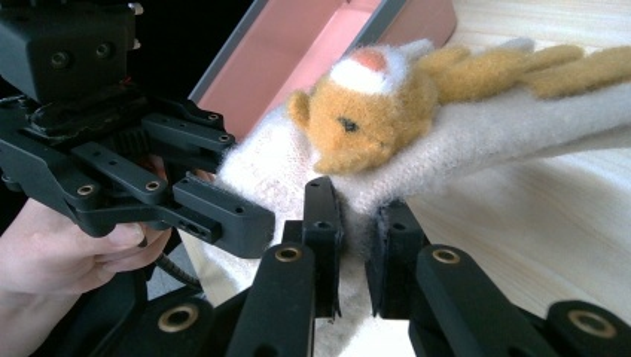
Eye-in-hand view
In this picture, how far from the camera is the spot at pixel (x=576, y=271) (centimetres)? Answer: 17.6 cm
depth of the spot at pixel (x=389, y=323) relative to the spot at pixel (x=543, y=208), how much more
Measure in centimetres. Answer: 3.1 cm
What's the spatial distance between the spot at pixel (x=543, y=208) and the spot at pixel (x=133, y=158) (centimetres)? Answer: 24.0 cm
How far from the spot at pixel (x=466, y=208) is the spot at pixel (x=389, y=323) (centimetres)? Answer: 9.7 cm
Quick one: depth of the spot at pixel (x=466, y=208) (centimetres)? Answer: 22.4 cm
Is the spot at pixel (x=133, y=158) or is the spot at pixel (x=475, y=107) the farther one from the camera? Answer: the spot at pixel (x=133, y=158)
